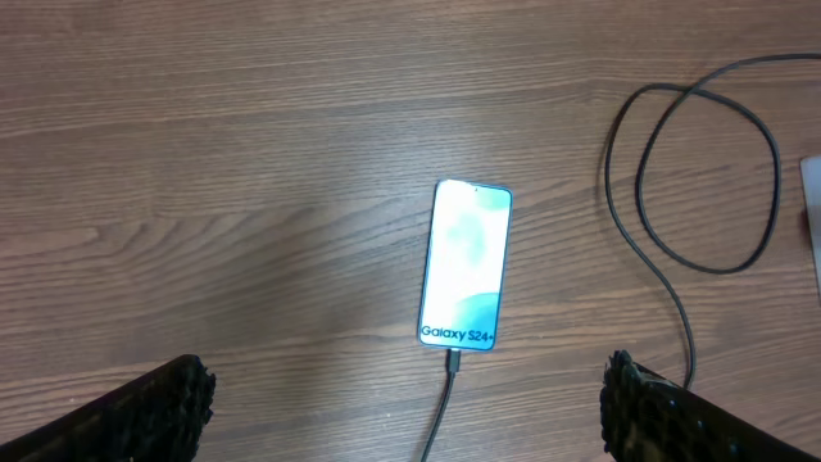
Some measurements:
gripper approach distance the phone @ [471, 205]: 301 millimeters.
side offset from the jaws to the phone @ [471, 205]: 57 millimeters to the right.
